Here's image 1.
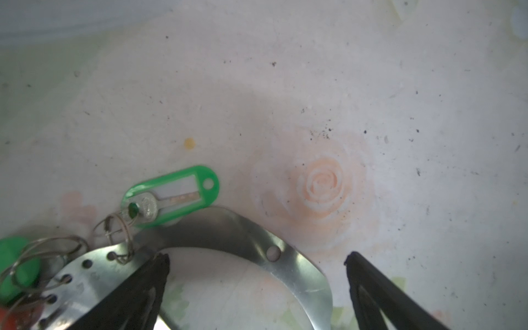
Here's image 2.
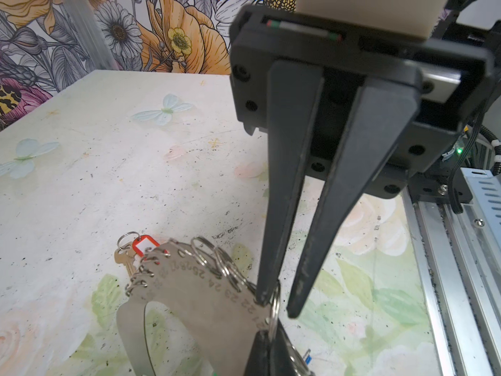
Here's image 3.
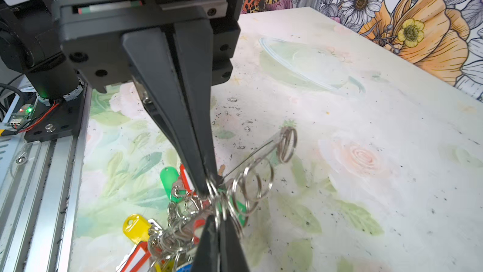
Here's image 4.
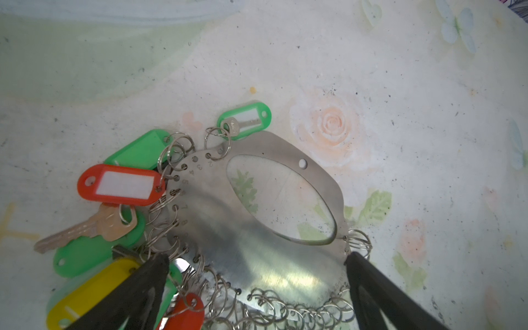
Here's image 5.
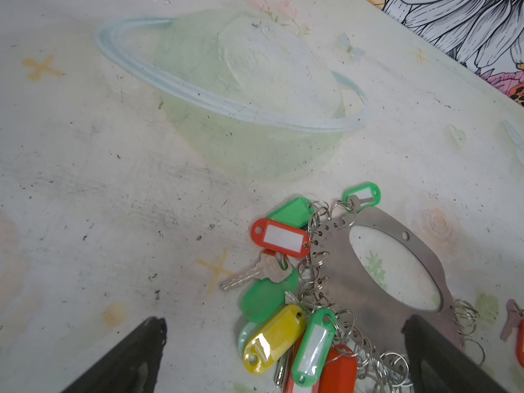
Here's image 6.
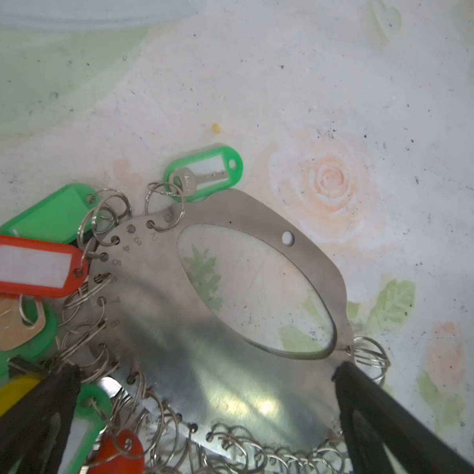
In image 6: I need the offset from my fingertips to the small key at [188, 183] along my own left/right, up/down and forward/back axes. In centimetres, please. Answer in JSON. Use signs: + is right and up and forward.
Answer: {"right_cm": -0.9, "up_cm": 4.3, "forward_cm": 8.0}
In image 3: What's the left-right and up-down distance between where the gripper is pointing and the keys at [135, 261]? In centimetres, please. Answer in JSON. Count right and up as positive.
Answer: {"right_cm": -8.1, "up_cm": -12.9}
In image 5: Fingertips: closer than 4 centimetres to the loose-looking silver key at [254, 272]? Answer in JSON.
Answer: {"answer": false}
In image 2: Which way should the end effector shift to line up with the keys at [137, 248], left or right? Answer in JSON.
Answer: {"answer": "left"}
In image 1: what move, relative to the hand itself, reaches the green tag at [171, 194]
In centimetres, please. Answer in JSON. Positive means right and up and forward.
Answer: {"right_cm": -4.5, "up_cm": 2.7, "forward_cm": 2.1}
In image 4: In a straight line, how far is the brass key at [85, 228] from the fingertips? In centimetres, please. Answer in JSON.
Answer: {"answer_cm": 10.5}
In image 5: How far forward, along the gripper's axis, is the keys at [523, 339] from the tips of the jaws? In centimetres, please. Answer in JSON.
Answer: {"answer_cm": 10.4}
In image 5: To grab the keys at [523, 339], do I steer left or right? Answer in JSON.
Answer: {"answer": "right"}
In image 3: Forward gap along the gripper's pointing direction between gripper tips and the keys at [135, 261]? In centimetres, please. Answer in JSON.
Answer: {"answer_cm": 5.6}
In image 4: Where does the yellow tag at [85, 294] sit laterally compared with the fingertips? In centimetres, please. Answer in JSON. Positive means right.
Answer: {"right_cm": -9.3}
